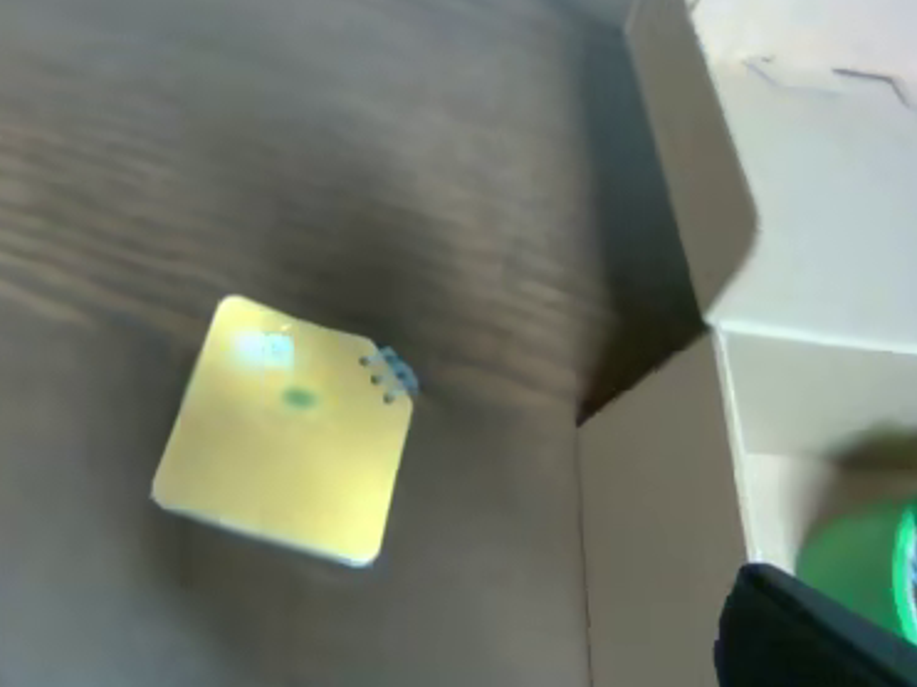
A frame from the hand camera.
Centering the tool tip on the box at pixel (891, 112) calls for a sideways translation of 20 centimeters right.
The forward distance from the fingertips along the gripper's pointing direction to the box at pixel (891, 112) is 22 centimeters.
